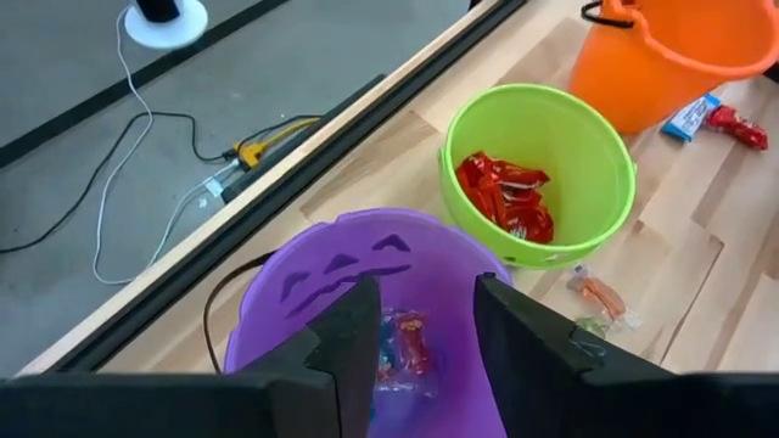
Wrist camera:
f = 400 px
Moving the lime green plastic bucket at pixel (x=526, y=122) over to the purple bucket at pixel (x=391, y=242) requires a horizontal shift in the frame to the left.
To sit at the horizontal centre of the frame, the orange bucket at pixel (x=639, y=79) should move left.
Vertical direction in the photo, the purple bucket at pixel (x=391, y=242) to the lime green plastic bucket at pixel (x=526, y=122): up.
The answer for where the purple bucket at pixel (x=391, y=242) is vertically in the image relative to the orange bucket at pixel (x=639, y=79) is down.
